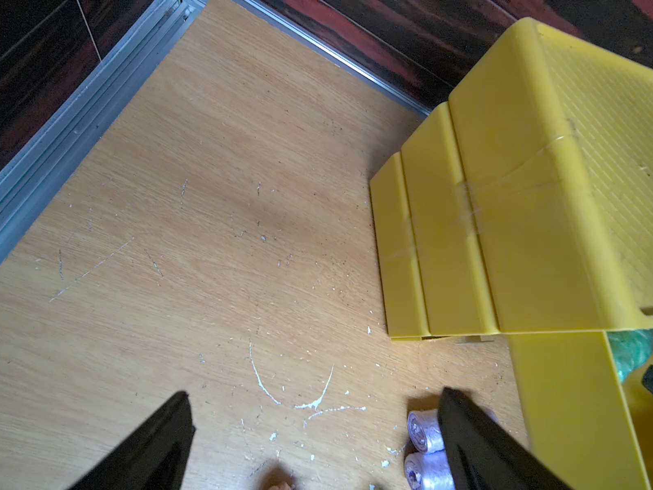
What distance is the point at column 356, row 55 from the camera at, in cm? 47 centimetres
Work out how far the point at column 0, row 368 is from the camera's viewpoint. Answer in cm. 21 centimetres
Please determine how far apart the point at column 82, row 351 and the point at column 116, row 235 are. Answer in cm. 11 centimetres
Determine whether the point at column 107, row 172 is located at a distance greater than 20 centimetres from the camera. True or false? True
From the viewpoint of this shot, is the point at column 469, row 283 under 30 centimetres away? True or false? True
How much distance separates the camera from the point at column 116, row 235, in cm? 27 centimetres
